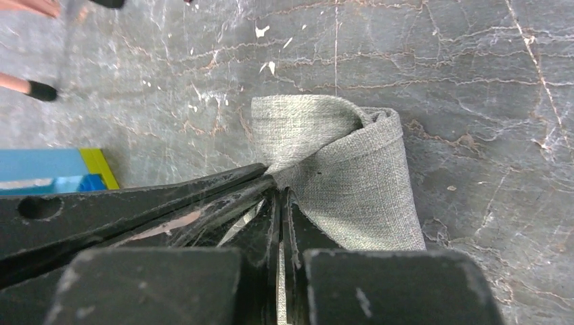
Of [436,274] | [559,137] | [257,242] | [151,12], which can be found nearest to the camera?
[436,274]

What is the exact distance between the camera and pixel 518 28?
0.122 meters

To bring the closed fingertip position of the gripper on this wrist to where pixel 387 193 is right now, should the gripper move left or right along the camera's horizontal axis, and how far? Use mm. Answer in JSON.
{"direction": "right", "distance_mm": 46}

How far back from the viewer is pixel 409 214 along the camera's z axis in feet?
0.433

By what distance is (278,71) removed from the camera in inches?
7.17

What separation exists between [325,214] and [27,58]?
1.458ft

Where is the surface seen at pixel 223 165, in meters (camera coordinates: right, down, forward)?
(-0.044, 0.001, 0.209)

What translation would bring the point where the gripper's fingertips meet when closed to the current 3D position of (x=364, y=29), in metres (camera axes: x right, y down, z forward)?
(0.043, -0.088, 0.005)

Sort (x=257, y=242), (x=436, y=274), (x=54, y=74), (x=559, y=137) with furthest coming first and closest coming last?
1. (x=54, y=74)
2. (x=559, y=137)
3. (x=257, y=242)
4. (x=436, y=274)

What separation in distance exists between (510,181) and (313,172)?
85 mm

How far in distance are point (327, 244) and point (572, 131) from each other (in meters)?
0.112

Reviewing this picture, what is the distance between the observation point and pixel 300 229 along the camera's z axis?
3.67 inches

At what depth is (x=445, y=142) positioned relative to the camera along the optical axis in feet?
0.452

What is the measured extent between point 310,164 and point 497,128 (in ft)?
0.273

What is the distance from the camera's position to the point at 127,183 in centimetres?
27.1

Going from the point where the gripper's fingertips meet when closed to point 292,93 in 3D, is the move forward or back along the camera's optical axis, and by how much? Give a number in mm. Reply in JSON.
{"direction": "forward", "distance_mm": 28}

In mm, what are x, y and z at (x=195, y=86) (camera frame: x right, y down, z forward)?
(-67, -58, 219)

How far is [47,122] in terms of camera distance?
1.144 feet

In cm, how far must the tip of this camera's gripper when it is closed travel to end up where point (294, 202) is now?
2.6

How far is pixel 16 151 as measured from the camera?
0.235 m

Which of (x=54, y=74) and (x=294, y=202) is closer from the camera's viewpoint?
(x=294, y=202)

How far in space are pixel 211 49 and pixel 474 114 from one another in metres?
0.170

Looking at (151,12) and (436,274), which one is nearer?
(436,274)

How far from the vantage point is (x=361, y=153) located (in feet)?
0.412

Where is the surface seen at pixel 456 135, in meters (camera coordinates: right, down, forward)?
(0.079, -0.013, 0.135)

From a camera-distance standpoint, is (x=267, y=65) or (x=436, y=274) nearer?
(x=436, y=274)

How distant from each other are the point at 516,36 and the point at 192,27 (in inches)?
7.83
